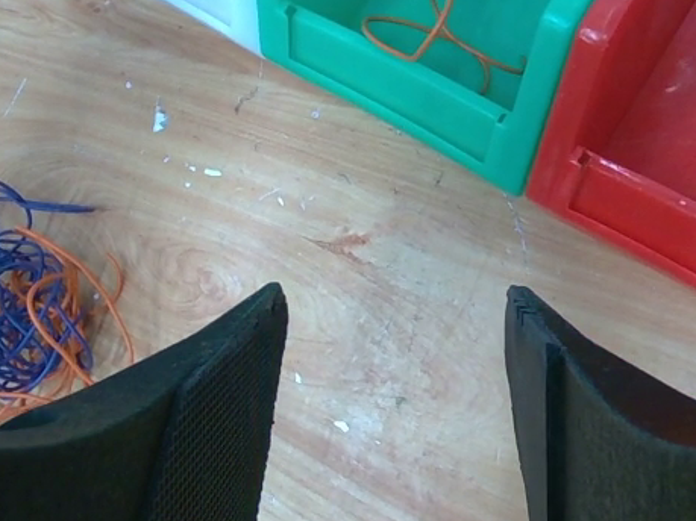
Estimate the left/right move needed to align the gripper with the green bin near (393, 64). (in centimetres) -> left 0.5 cm
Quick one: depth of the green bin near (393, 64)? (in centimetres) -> 22.5 cm
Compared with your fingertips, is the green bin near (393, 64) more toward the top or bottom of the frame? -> top
